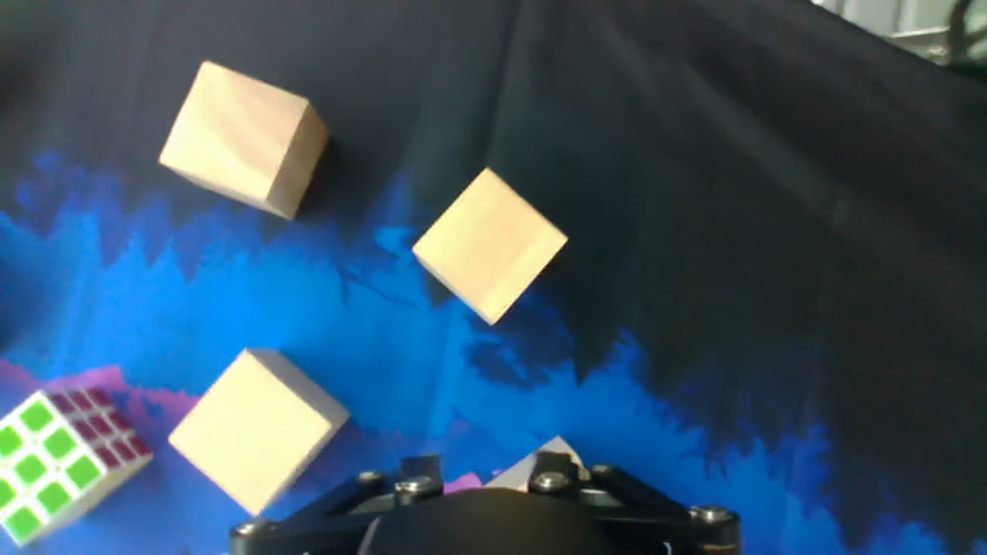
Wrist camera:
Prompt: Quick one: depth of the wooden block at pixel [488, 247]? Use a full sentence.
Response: Seen from the camera, the wooden block at pixel [488, 247] lies at a depth of 0.364 meters.

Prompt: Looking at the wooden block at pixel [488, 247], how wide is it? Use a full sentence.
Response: A grasp on the wooden block at pixel [488, 247] requires a jaw opening of about 0.058 meters.

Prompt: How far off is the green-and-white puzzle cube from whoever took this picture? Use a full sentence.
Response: Looking through the camera, the green-and-white puzzle cube is about 0.348 meters away.

